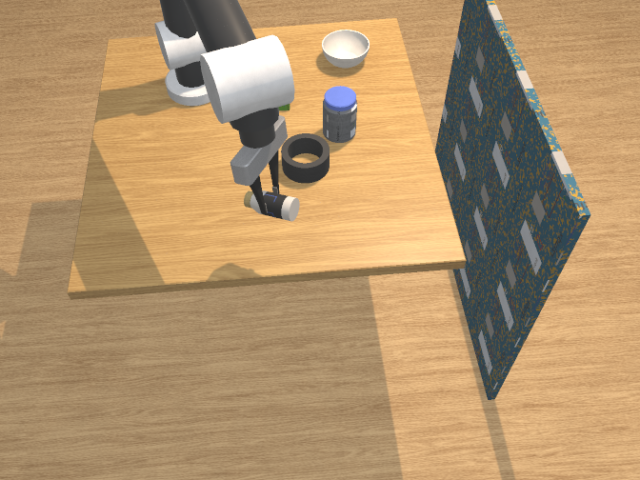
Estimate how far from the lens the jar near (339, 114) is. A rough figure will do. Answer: 1.4 meters
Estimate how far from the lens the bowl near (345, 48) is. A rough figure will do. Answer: 1.7 meters
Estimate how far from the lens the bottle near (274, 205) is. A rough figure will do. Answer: 1.2 meters
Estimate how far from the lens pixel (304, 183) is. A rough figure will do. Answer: 1.4 meters
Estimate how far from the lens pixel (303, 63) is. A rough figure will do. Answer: 1.6 meters
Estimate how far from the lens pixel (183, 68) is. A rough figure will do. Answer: 1.5 meters
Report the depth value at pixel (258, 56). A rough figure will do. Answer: 1.0 meters
